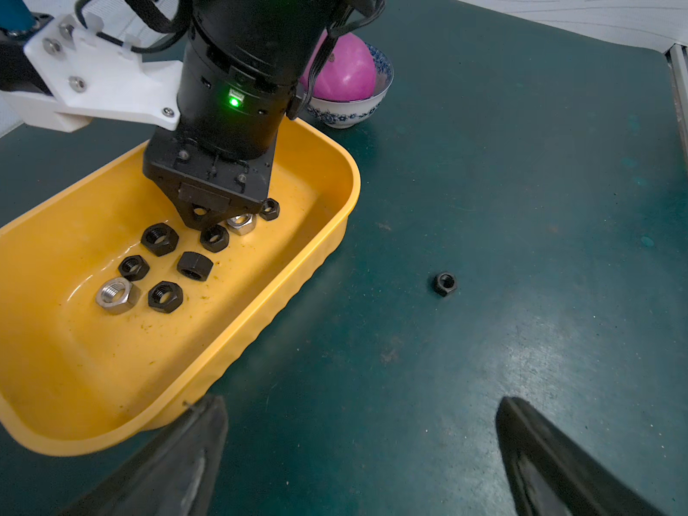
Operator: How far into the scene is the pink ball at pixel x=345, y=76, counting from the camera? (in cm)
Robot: 27.6 cm
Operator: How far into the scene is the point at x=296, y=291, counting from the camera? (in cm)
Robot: 23.4 cm
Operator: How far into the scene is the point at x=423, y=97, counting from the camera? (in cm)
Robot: 37.4 cm
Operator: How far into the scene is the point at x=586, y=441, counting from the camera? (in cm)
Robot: 19.7 cm
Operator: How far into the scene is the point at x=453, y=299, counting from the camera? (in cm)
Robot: 24.5 cm
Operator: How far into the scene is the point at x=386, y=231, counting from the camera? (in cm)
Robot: 27.7 cm
